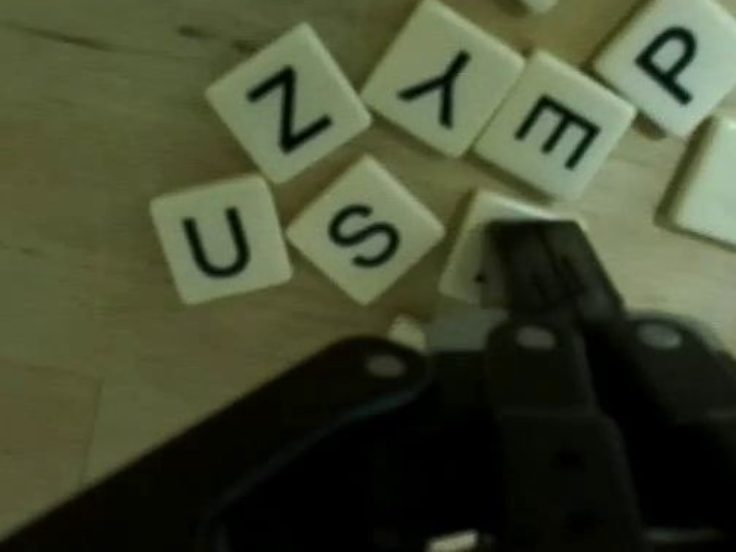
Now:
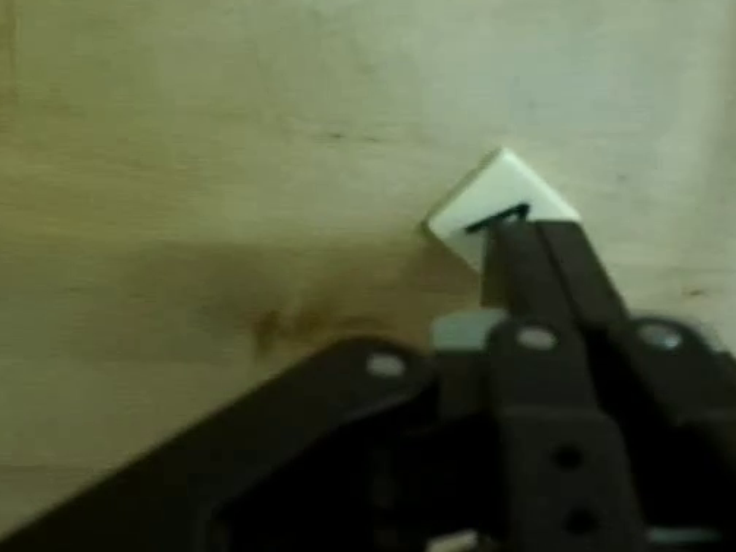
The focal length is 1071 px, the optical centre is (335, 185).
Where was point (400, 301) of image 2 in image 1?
out of view
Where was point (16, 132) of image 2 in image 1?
out of view
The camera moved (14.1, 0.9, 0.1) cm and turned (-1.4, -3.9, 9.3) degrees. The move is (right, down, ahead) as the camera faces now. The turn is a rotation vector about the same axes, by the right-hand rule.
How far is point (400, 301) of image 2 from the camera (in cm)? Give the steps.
In image 1: out of view, so can't triangulate
Depth ≈ 18.9 cm
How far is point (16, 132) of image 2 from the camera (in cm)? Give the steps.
In image 1: out of view, so can't triangulate
Depth ≈ 17.4 cm
